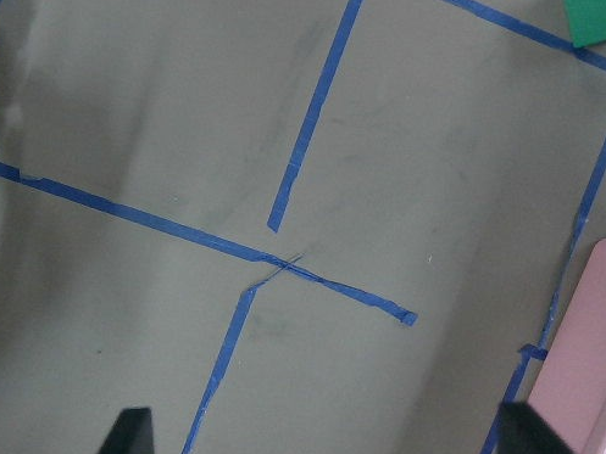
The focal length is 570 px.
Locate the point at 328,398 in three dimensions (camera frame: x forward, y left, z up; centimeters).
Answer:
(45.5, -2.0, -13.7)

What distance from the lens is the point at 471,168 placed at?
0.45 metres

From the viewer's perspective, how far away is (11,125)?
0.40 m

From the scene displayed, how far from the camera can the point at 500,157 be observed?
1.485ft

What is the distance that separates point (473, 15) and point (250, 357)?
315 millimetres

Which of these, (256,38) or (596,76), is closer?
(256,38)

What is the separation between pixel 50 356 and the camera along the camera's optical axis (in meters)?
0.42

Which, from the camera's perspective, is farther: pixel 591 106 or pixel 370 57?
pixel 591 106

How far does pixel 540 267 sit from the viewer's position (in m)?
0.47

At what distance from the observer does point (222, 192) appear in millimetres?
424

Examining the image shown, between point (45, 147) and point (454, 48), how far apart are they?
0.32 m

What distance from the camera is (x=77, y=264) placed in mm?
415

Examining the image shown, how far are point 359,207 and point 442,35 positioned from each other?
146mm

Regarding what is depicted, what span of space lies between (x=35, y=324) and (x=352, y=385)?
0.25 m

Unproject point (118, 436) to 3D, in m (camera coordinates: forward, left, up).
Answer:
(0.128, 0.042, -0.048)

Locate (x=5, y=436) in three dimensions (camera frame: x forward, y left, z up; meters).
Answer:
(0.422, 0.225, -0.159)

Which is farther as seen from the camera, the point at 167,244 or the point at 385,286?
the point at 385,286

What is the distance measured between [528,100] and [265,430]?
1.093 feet

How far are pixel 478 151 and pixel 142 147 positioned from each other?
25.9 cm

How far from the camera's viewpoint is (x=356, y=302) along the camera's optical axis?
0.45 meters

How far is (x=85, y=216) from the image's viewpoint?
41.2 centimetres
